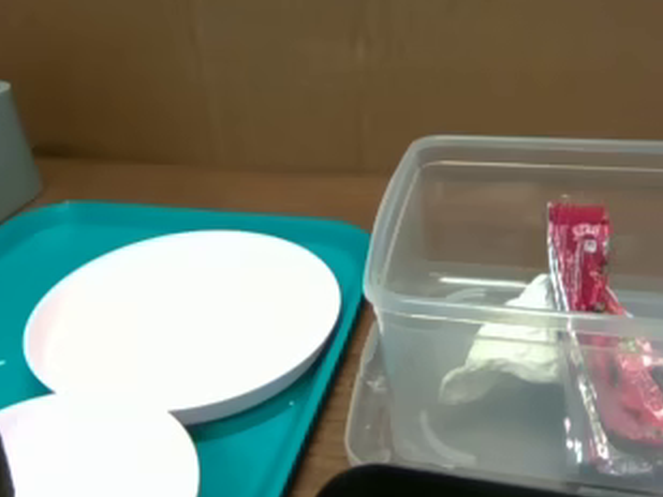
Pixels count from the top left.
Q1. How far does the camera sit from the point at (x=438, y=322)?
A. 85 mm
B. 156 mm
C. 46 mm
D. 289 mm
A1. D

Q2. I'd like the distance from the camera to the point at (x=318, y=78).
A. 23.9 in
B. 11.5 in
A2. A

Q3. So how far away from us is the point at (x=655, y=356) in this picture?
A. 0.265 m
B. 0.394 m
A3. A

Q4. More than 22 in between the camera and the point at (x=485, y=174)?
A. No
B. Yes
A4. A

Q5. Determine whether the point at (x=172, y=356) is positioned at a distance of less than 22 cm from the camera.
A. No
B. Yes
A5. A

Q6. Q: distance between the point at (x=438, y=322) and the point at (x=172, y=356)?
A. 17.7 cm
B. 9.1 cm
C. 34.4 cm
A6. A

